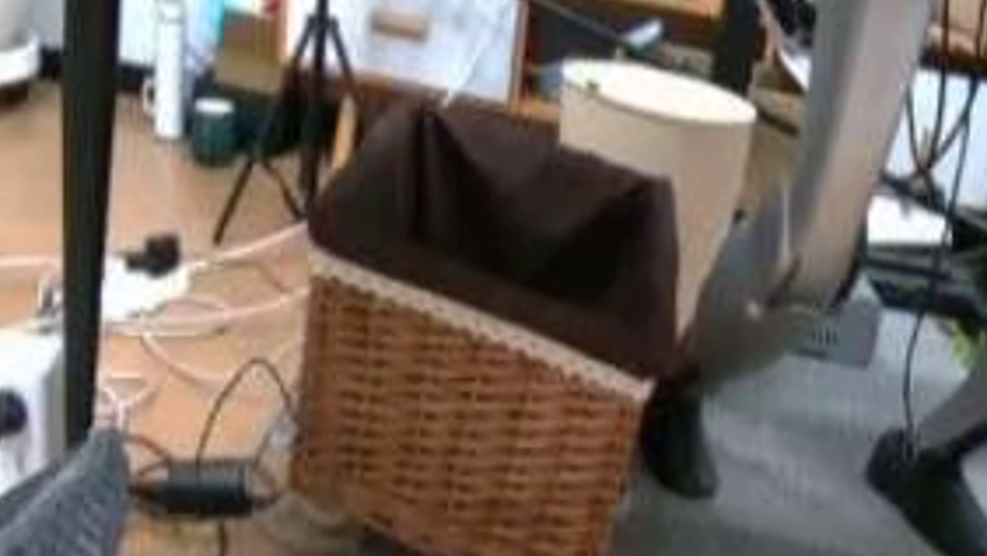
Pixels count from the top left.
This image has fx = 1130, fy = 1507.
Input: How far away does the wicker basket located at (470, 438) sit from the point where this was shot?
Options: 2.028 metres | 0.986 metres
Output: 0.986 metres
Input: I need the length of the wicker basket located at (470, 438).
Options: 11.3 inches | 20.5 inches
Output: 11.3 inches
